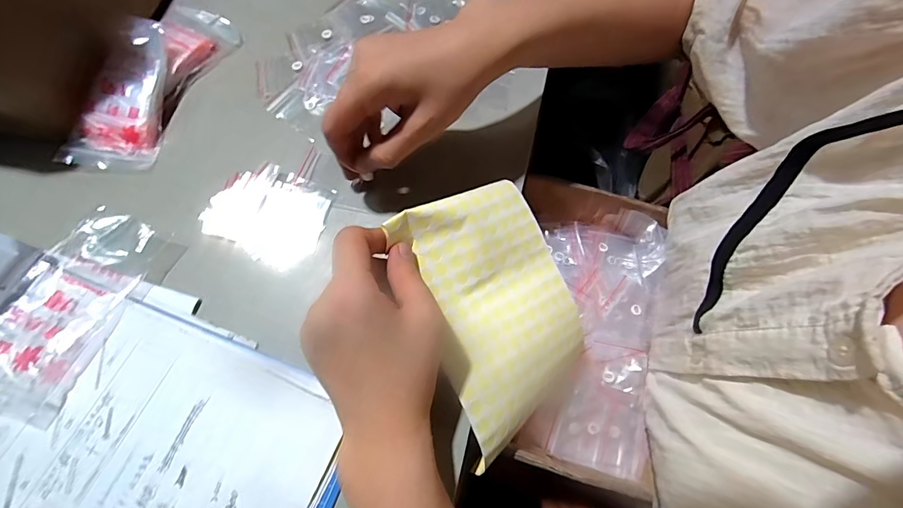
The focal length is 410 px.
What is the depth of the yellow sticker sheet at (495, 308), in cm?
31.2
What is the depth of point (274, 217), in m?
0.335
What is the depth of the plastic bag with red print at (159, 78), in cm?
37.1
